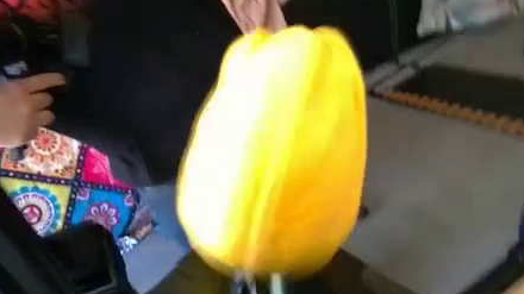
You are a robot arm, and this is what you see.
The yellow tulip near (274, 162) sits 43 millimetres from the gripper's fingertips.
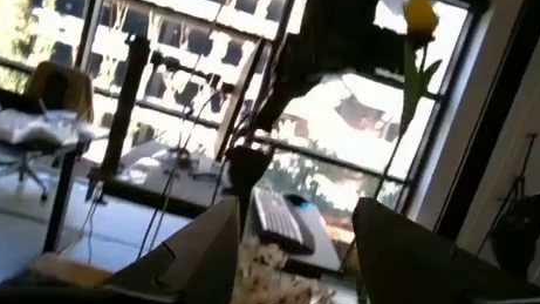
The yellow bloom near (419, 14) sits 378 millimetres from the gripper's fingertips.
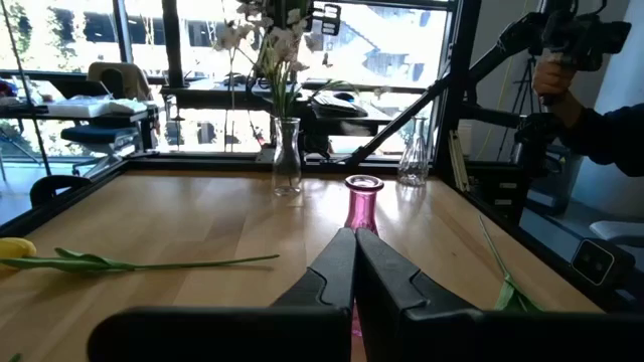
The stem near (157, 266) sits 371 millimetres from the gripper's fingertips.
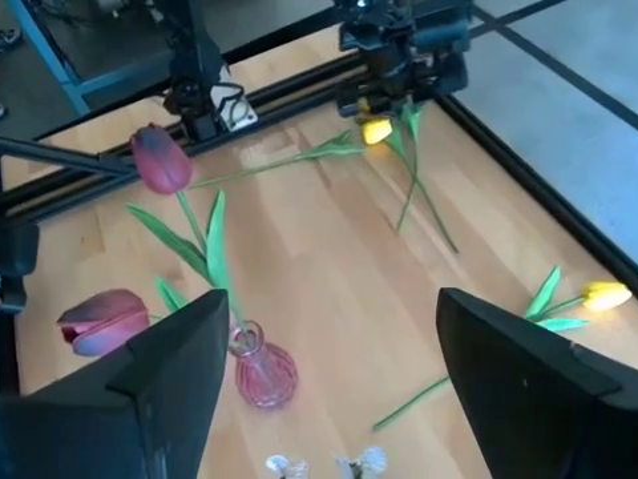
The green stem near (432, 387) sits 426 millimetres from the gripper's fingertips.
